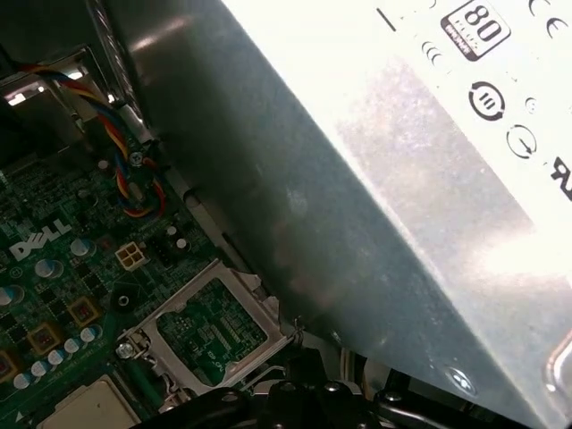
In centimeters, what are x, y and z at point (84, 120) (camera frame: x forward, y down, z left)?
(15.1, -4.3, 8.7)

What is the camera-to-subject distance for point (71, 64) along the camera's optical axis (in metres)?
0.150

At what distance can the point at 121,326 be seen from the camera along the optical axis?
6.41 inches

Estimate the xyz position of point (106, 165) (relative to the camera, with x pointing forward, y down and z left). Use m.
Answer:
(0.171, -0.026, 0.087)

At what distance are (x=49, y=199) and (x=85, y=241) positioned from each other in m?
0.031

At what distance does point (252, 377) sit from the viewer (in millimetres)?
170

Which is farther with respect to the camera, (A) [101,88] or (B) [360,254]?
(A) [101,88]

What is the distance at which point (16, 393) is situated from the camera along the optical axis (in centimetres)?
15.0

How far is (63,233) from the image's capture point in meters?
0.166

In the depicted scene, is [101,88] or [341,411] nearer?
[341,411]

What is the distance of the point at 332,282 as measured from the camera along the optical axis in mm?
86

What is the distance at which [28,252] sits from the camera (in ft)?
0.528

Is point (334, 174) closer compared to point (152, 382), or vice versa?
point (334, 174)

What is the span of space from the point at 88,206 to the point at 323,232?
5.69 inches

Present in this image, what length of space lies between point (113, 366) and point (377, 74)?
0.165 metres

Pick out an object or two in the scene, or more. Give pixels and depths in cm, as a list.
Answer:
- raised socket lid (206, 326): 17.2 cm

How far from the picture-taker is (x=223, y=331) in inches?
6.81

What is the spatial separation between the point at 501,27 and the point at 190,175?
0.139 metres
